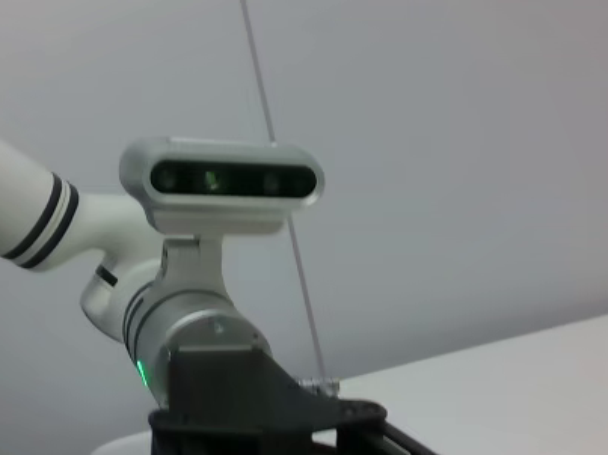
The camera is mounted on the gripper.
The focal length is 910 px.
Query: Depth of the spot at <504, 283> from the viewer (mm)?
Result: 947 mm
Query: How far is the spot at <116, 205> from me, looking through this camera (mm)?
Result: 577 mm
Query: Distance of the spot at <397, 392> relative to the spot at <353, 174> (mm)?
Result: 216 mm
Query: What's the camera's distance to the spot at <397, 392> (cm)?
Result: 85.0 cm
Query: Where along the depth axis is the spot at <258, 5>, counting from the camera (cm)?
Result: 86.3 cm
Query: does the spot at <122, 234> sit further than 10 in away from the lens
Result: Yep
